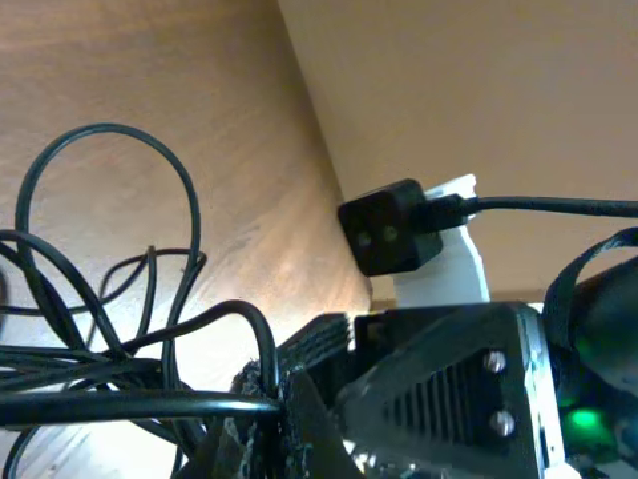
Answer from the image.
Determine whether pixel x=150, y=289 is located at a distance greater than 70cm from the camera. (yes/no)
no
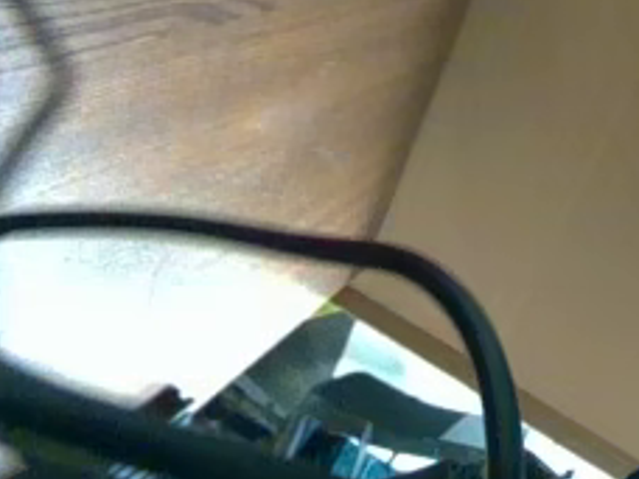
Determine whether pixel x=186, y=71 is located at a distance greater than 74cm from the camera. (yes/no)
no
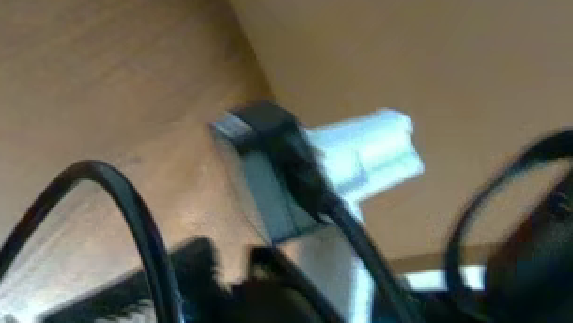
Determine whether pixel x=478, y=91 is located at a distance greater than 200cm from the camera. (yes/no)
no
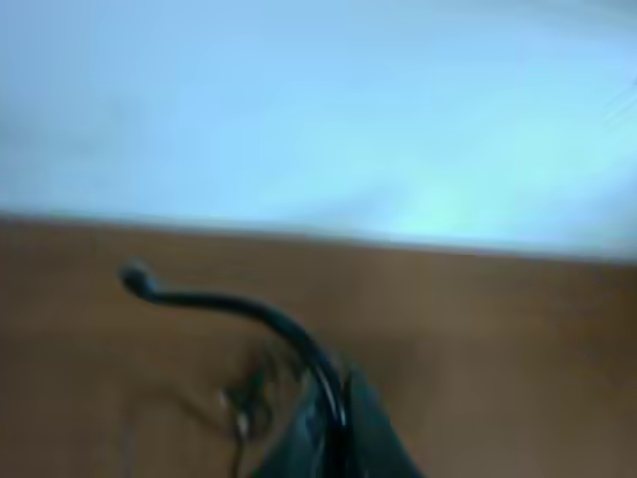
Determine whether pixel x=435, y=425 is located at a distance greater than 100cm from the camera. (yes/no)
no
